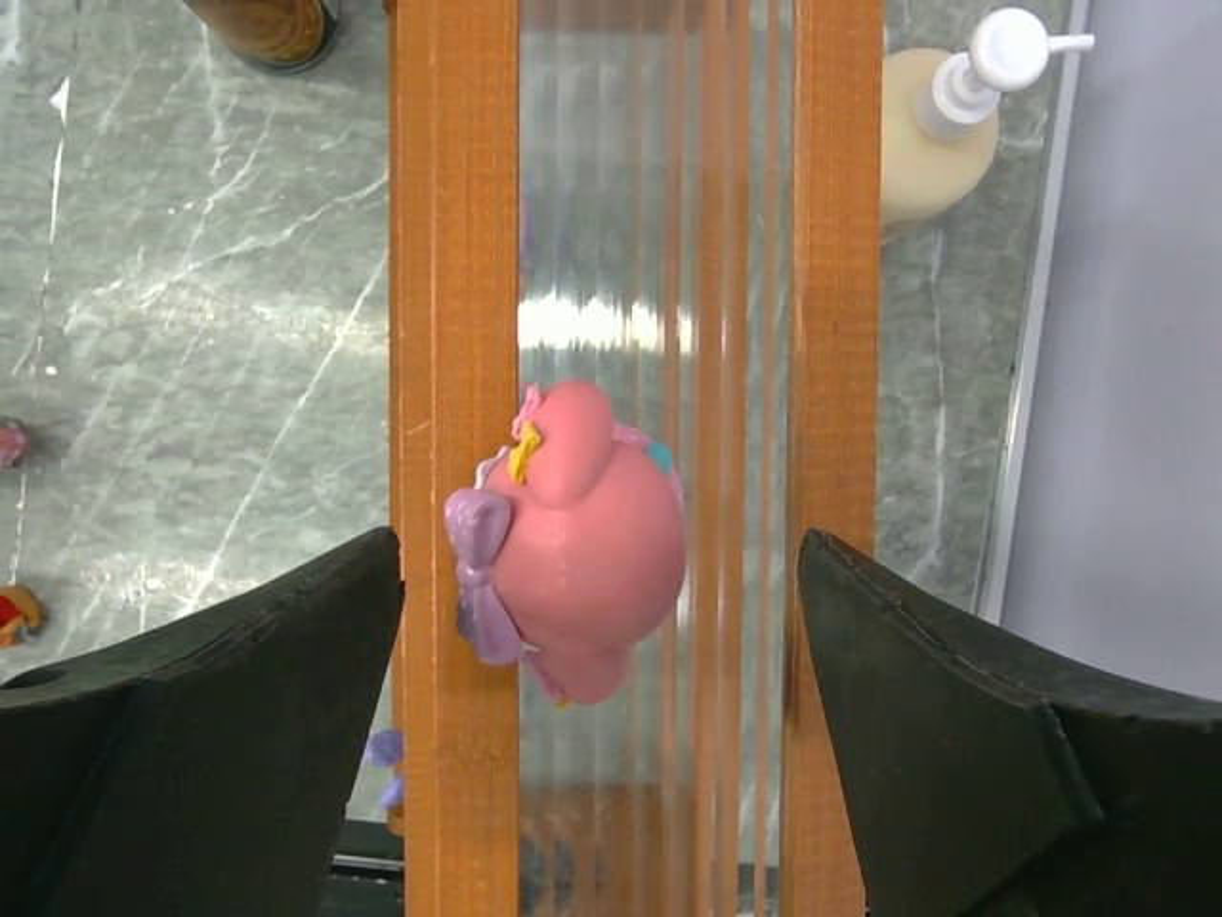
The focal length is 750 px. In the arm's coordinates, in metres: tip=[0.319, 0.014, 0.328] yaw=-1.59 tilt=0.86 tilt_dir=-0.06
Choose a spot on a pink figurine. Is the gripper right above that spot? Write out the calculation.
Pink figurine: at (566, 530)
Spot straight below the gripper: (598, 548)
Gap right in the picture ≈ -0.005 m
Gap up in the picture ≈ 0.007 m
Picture right, in the arm's axes = (cos(yaw), sin(yaw)) = (cos(-1.59), sin(-1.59)) = (-0.019, -1.000)
Picture up, in the arm's axes = (-sin(yaw), cos(yaw)) = (1.000, -0.019)
Move = gap right · picture right + gap up · picture up = -0.005 · (-0.019, -1.000) + 0.007 · (1.000, -0.019) = (0.007, 0.005) m
Target = tip + move = (0.319, 0.014) + (0.007, 0.005) = (0.326, 0.019) m
Distance to move = √(0.007² + 0.005²) = 0.009 m
Lined up (within 0.02 m)? 0.009 < 0.02, so yes
